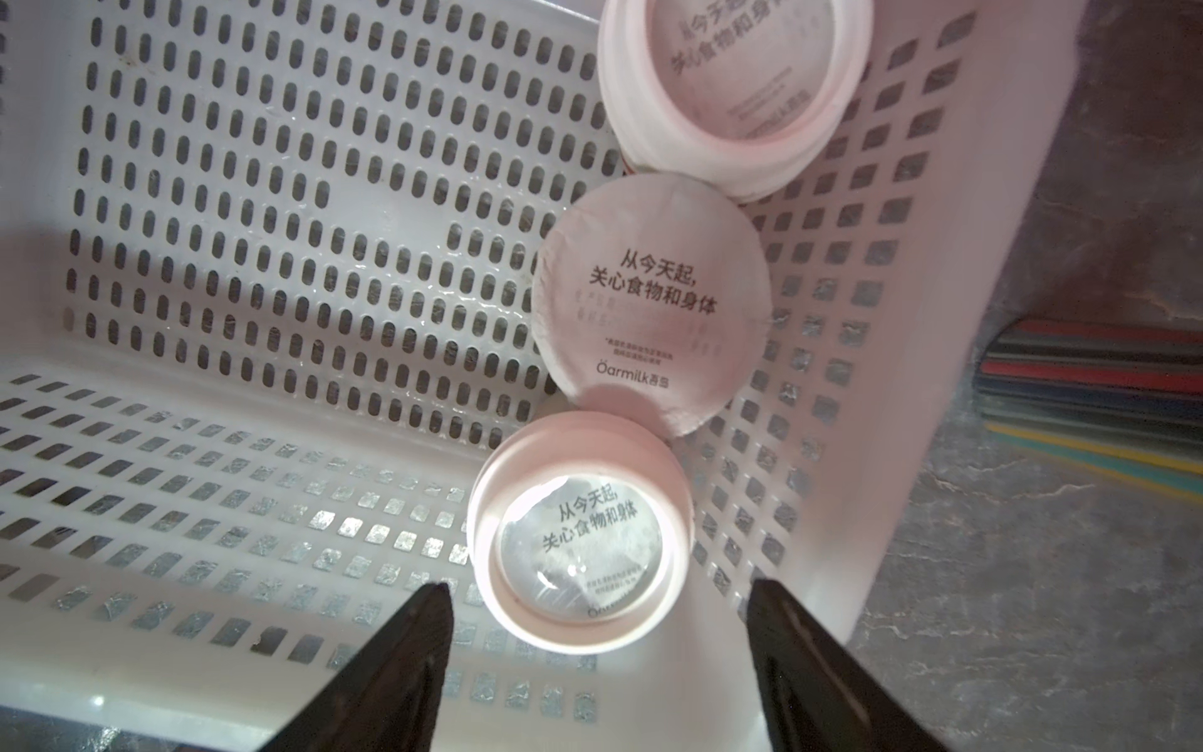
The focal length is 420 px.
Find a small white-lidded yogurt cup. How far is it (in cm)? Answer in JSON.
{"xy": [578, 505], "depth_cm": 14.0}
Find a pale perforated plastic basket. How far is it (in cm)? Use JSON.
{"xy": [290, 181], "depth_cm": 17.9}
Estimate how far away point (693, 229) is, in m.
0.12
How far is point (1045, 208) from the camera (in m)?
0.20
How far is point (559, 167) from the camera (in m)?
0.18
